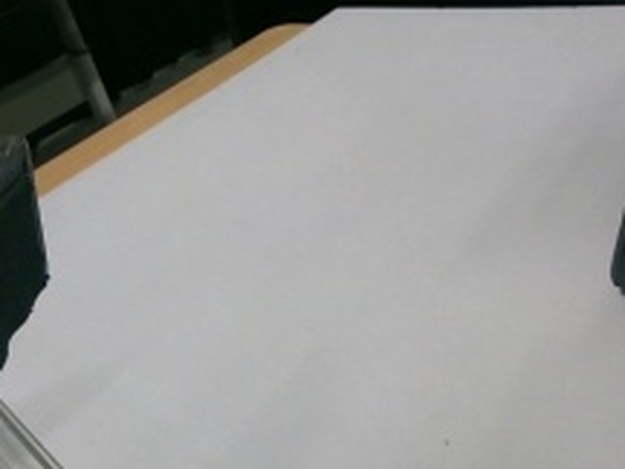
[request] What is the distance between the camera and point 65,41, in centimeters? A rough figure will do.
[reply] 170 centimeters.
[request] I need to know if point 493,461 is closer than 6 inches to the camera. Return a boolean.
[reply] False
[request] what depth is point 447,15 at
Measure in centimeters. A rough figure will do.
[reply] 60 centimeters.
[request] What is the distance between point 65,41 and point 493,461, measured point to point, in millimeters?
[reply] 1768 millimeters.
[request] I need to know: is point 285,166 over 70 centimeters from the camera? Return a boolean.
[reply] False
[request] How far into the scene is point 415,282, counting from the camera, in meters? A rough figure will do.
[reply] 0.31 meters.
